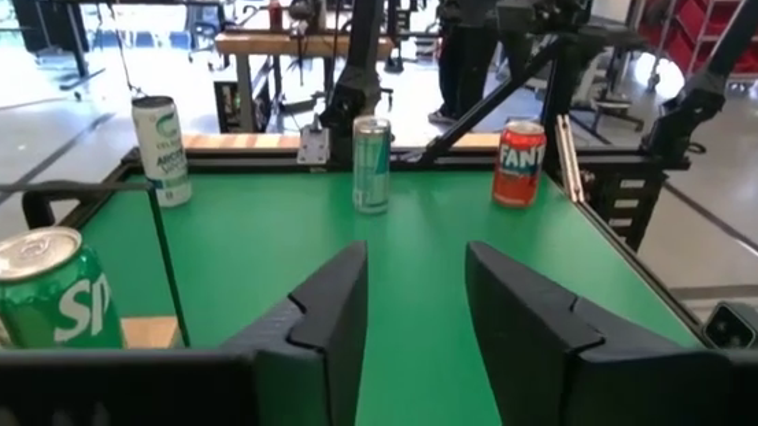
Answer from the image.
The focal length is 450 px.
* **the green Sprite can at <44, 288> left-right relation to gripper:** left
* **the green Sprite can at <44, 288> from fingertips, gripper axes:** 21.0 cm left / 9.4 cm down / 13.0 cm forward
